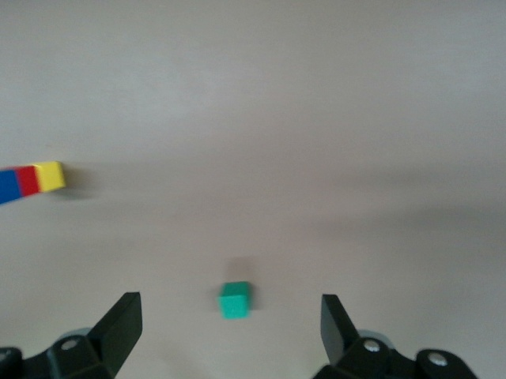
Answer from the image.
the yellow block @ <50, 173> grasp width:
49 mm
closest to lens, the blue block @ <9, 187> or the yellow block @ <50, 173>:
the blue block
